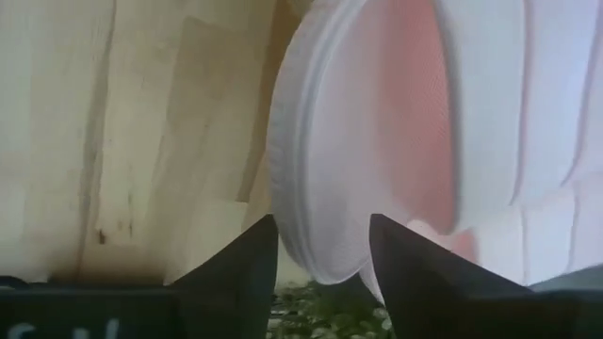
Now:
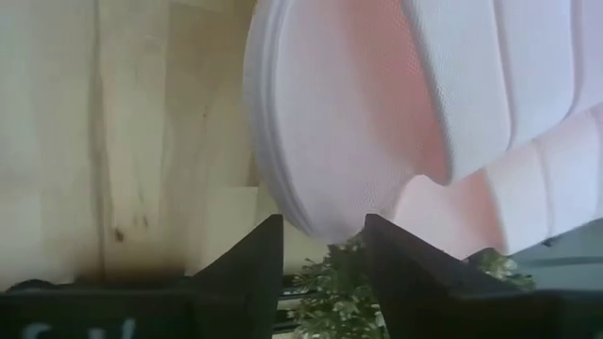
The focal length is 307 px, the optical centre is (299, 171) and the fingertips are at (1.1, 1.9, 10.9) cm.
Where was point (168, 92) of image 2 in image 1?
[172, 101]
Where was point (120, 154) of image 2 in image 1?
[115, 156]
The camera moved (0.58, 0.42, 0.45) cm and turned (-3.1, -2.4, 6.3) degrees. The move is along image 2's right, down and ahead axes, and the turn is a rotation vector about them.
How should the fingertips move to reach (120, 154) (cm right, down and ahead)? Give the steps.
In image 1: (115, 156)
Lens distortion: small
With the camera's turn undone = (115, 156) rotated by (3.1, 2.4, -6.3) degrees = (130, 159)
Parallax in x = 130 - 120 = 10 px
Pixels from centre = 130 - 299 = -169 px
Depth = (focal length * move right - pixels from centre * move ahead) / parallax = (307 * 0.58 - (-169) * 0.45) / 10 = (178.06 - (-76.05)) / 10 = 254.11 / 10 = 25.4 cm
Right of the camera: about -15.0 cm
Down from the camera: about -1.4 cm
Offset = (right, down, depth) - fingertips = (-15.0, -1.4, 25.4) - (1.1, 1.9, 10.9) = (-16.1, -3.3, 14.5) cm
If I closed now, would that point be between the fingertips? no
